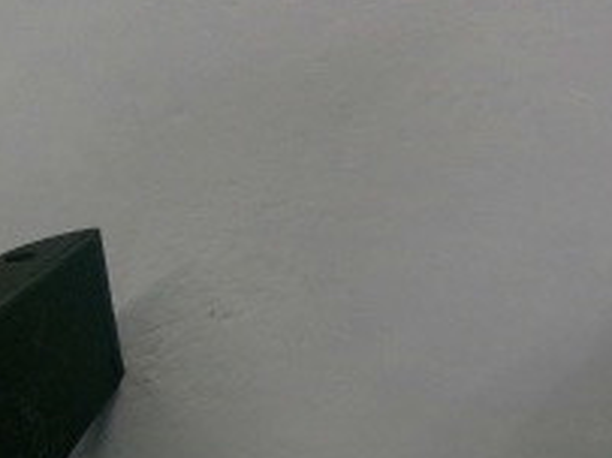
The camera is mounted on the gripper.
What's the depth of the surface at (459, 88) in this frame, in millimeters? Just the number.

120

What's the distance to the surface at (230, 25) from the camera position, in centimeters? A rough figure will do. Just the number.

13

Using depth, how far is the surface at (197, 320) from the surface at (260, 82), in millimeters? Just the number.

47

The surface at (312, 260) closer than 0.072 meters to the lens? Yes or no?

No.

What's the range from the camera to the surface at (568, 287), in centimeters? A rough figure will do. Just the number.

10

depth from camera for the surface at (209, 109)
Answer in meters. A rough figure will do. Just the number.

0.12

